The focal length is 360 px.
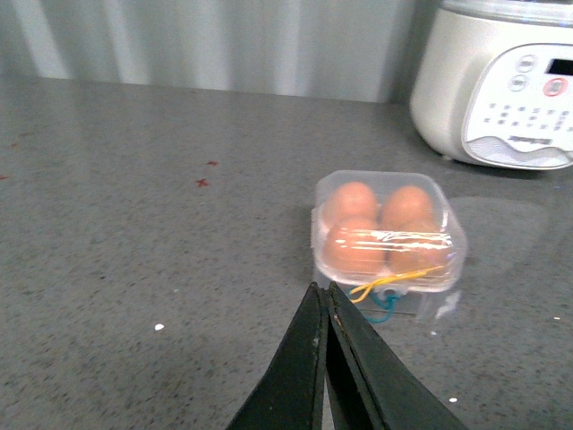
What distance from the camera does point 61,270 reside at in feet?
0.882

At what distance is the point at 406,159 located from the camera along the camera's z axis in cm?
46.6

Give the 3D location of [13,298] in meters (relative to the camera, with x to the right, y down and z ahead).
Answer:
(-0.188, 0.054, 0.245)

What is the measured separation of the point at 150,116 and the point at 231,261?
1.190ft

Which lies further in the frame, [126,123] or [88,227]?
[126,123]

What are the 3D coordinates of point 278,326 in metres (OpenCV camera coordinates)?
(-0.005, 0.071, 0.239)

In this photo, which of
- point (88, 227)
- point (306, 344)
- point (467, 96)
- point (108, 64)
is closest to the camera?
point (306, 344)

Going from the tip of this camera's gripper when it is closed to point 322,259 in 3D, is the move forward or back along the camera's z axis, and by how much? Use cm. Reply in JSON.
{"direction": "forward", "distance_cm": 14.3}

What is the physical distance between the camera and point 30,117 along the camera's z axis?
0.515 m

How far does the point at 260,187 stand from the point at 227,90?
14.37 inches

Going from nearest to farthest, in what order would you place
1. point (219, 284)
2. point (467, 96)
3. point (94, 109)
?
point (219, 284), point (467, 96), point (94, 109)

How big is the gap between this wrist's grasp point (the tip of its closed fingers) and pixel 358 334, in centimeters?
2.6

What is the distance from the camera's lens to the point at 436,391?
0.208m

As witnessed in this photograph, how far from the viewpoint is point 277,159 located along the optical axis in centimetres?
44.3

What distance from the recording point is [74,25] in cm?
62.1

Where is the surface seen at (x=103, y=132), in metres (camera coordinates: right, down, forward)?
(-0.249, -0.120, 0.484)

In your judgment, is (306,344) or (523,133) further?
(523,133)

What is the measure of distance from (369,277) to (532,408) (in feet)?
0.380

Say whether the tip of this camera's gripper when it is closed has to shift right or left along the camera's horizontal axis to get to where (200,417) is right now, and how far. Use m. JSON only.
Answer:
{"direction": "left", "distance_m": 0.054}

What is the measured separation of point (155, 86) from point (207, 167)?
36.0 centimetres

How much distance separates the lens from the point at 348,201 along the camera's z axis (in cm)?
26.7

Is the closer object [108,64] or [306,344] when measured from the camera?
[306,344]

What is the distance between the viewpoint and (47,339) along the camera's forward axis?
0.220m

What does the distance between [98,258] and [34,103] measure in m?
0.439

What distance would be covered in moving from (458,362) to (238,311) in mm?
147

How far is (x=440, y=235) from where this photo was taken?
23.2cm

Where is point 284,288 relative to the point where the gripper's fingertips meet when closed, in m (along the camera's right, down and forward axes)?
(-0.010, 0.029, 0.165)
